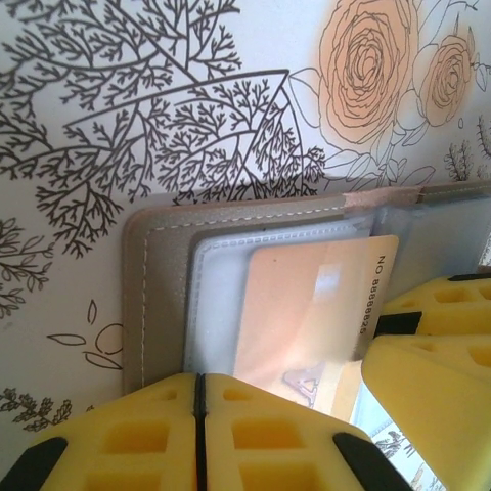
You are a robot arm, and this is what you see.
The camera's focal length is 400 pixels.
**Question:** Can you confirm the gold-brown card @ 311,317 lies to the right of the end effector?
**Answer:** Yes

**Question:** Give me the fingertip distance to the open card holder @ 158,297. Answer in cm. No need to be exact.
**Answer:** 3

